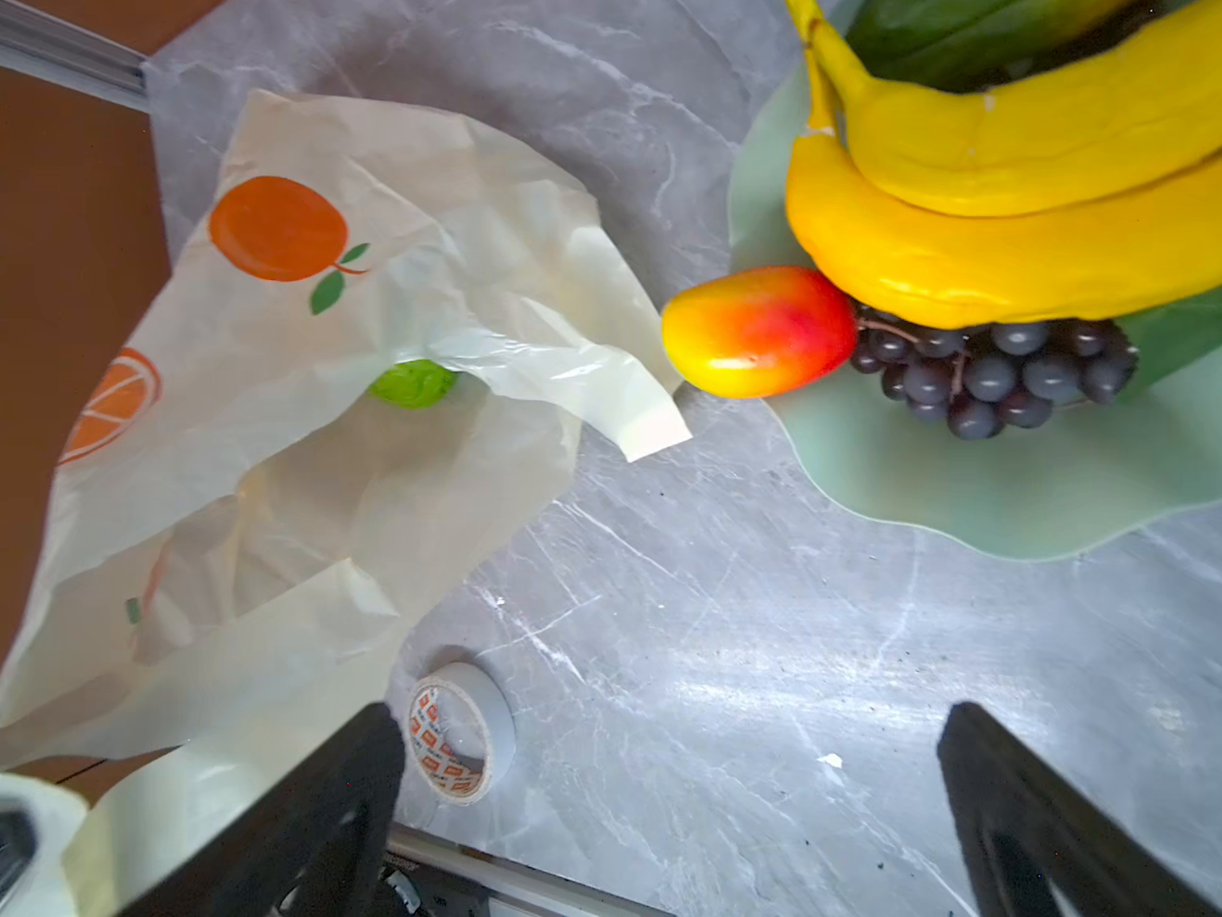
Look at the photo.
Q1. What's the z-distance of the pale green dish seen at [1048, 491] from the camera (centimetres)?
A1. It's roughly 21.8 centimetres from the lens.

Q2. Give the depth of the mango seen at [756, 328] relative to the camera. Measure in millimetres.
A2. Depth: 211 millimetres.

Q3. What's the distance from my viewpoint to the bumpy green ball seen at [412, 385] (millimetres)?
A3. Close to 375 millimetres.

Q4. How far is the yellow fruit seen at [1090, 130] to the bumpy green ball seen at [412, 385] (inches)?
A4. They're about 14.9 inches apart.

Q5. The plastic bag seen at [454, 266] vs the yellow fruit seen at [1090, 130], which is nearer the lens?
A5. Going with the yellow fruit.

